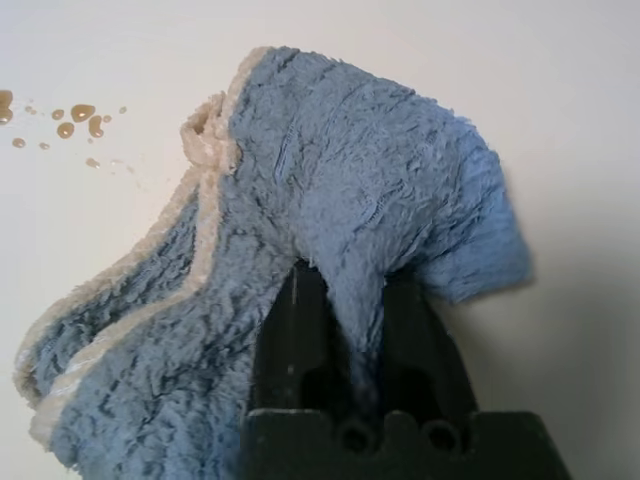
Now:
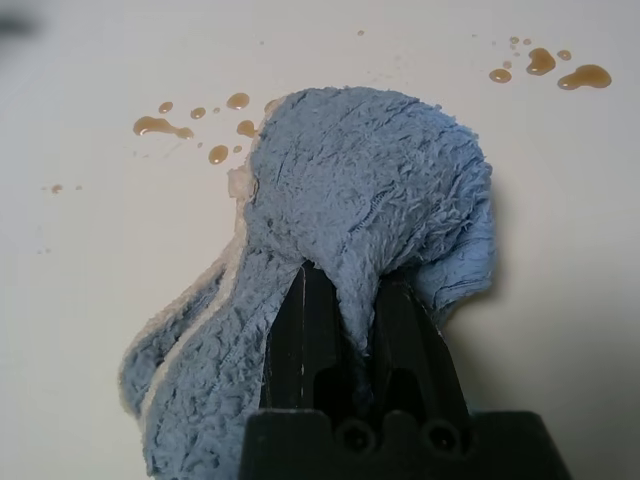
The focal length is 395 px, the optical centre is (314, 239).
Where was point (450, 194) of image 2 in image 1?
moved
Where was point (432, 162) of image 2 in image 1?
moved
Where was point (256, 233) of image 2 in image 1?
moved
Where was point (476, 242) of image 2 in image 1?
moved
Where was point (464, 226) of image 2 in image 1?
moved
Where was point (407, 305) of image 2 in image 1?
on the gripper
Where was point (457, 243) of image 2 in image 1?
moved
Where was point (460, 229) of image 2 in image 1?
moved
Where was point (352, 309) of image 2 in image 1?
moved
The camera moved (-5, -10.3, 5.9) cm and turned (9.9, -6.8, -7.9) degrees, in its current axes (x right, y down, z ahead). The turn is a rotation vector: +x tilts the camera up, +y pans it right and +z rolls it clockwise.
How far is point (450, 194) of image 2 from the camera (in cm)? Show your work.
Same point in image 1: it moved, so can't triangulate
Depth ≈ 11.0 cm
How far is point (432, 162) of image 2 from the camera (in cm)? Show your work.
Same point in image 1: it moved, so can't triangulate
Depth ≈ 10.8 cm
